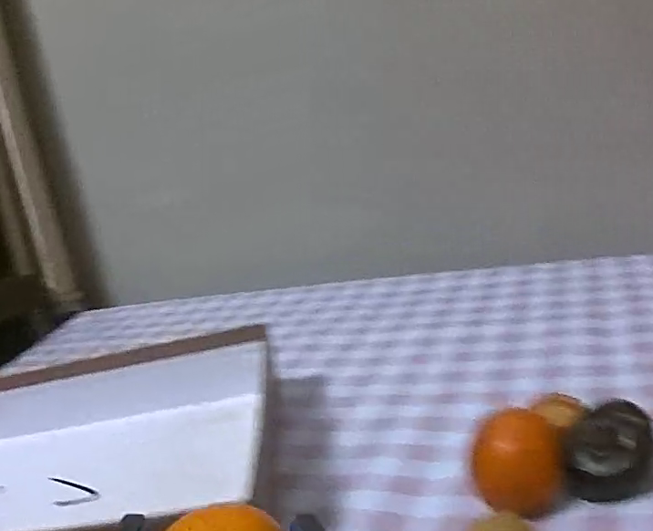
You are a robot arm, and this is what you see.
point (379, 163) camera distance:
25 inches
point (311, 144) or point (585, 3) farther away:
point (311, 144)
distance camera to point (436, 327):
19 inches
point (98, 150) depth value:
30 inches
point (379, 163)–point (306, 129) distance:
3 inches
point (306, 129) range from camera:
26 inches
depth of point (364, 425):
14 inches
